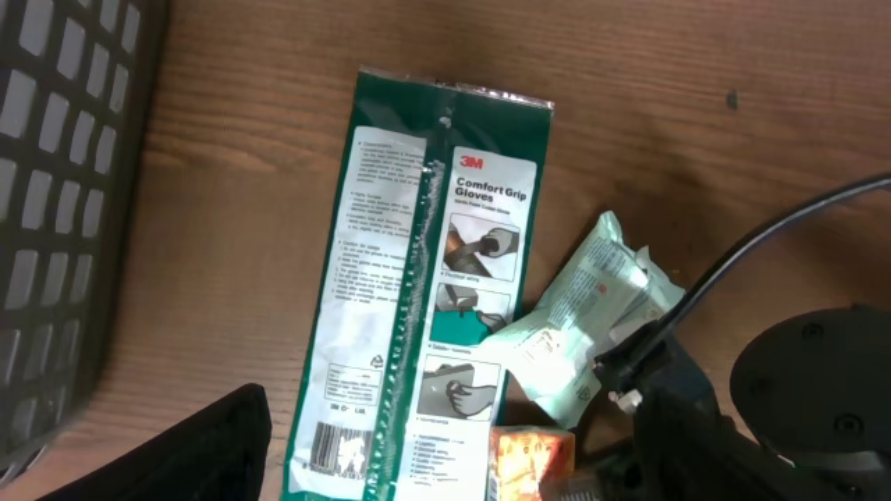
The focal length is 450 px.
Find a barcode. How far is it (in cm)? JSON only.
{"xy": [341, 444], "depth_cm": 27.9}
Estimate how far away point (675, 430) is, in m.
0.08
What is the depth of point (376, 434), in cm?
28.1
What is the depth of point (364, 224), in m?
0.29
